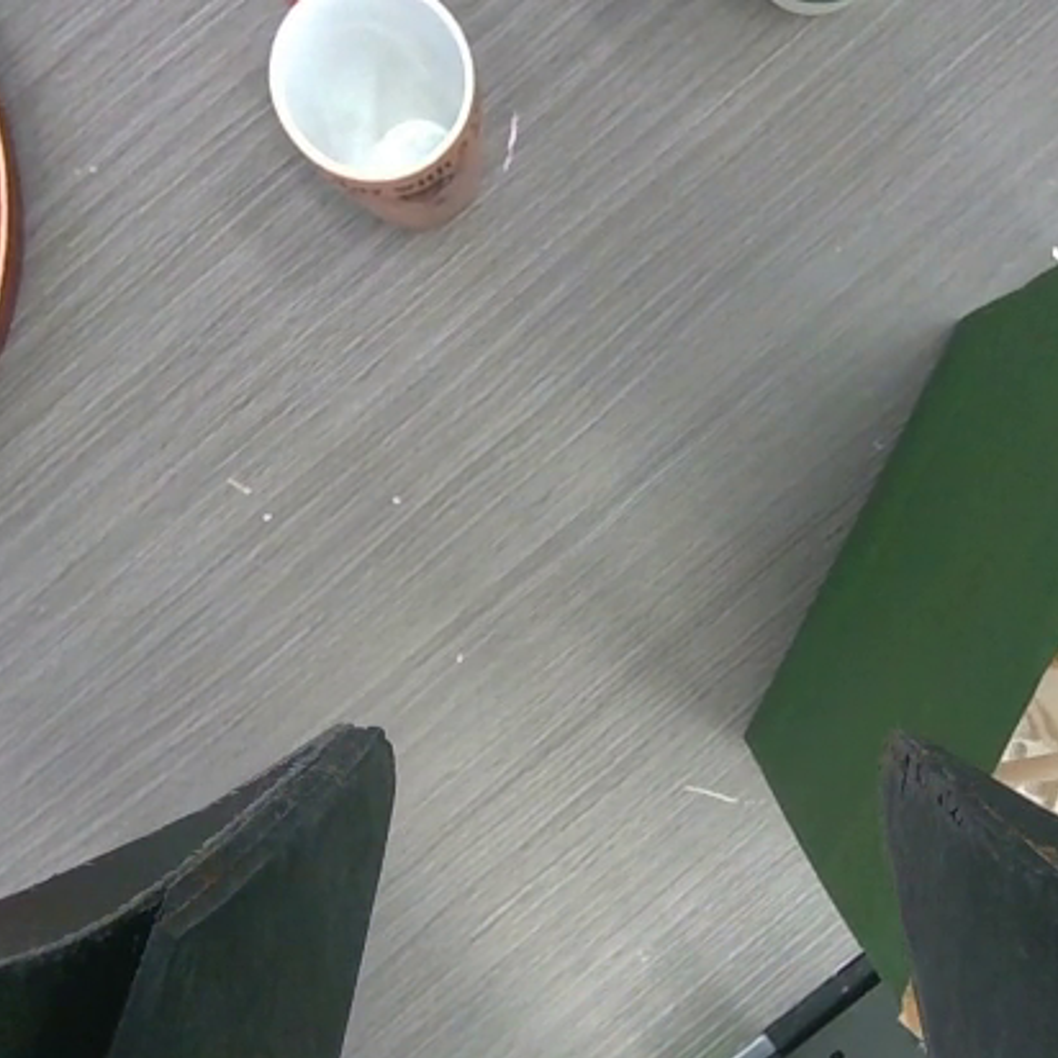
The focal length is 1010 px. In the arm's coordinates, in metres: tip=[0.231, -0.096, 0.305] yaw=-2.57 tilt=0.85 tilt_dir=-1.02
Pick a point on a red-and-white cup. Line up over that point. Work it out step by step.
Red-and-white cup: pixel (376, 91)
Spot straight below the gripper: (625, 642)
Error right in the image ≈ -0.097 m
Error up in the image ≈ 0.218 m
Image right, in the arm's axes = (cos(yaw), sin(yaw)) = (cos(-2.57), sin(-2.57)) = (-0.841, -0.541)
Image up, in the arm's axes = (-sin(yaw), cos(yaw)) = (0.541, -0.841)
Move = error right * image right + error up * image up = -0.097 * (-0.841, -0.541) + 0.218 * (0.541, -0.841) = (0.200, -0.131) m
Goal = tip + move = (0.231, -0.096) + (0.200, -0.131) = (0.431, -0.227) m
Length of the move = sqrt(0.200^2 + (-0.131)^2) = 0.239 m
Lined up before moving (within 0.02 m)? 0.239 >= 0.02, so no
